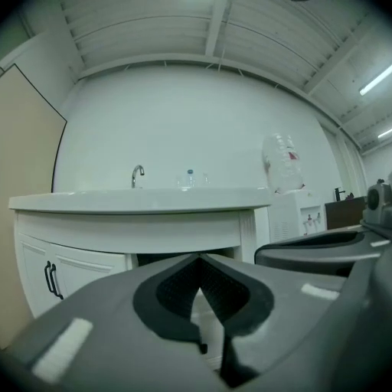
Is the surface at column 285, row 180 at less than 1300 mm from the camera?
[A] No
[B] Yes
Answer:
[B]
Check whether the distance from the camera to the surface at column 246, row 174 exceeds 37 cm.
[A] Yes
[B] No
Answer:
[A]
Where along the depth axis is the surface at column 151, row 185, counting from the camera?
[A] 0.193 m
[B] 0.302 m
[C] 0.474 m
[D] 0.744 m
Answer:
[D]
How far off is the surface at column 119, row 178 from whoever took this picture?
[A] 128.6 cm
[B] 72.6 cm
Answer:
[B]
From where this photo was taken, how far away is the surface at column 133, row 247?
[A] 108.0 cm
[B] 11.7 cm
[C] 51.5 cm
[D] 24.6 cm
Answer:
[D]
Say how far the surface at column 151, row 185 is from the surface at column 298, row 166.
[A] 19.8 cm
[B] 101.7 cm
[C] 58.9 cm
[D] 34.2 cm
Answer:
[B]
